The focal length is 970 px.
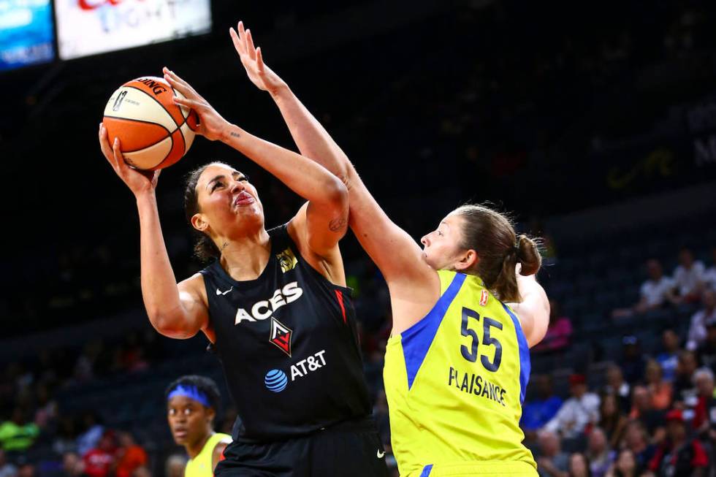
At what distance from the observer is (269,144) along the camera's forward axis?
11.3 feet

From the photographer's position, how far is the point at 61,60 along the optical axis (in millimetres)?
14055

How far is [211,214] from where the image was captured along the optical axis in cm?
386

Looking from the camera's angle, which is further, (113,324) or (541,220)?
(113,324)

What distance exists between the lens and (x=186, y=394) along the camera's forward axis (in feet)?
17.9

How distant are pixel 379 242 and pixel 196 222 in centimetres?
105

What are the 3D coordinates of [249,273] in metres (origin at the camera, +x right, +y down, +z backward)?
(-0.43, 0.14, -3.83)

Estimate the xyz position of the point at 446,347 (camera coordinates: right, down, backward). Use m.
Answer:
(0.29, 0.36, -3.15)

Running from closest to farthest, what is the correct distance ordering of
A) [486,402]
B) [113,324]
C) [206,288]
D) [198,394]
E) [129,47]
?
[486,402] < [206,288] < [198,394] < [129,47] < [113,324]

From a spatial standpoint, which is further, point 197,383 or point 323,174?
point 197,383

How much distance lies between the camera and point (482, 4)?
19172mm

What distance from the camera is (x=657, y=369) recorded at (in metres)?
9.53

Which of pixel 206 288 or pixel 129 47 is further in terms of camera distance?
pixel 129 47

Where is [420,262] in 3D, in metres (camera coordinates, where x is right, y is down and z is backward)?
(0.21, 0.08, -3.19)

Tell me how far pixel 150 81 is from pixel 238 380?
3.95 ft

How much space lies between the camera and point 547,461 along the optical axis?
8.91 m

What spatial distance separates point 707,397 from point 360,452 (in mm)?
6331

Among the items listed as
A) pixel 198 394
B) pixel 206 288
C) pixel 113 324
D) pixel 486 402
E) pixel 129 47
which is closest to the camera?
pixel 486 402

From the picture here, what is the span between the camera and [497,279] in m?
3.46

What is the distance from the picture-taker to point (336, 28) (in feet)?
66.6

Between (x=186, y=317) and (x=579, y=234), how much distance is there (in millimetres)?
12453

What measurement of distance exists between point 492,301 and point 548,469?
591 cm

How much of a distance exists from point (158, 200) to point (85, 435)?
19.1 ft
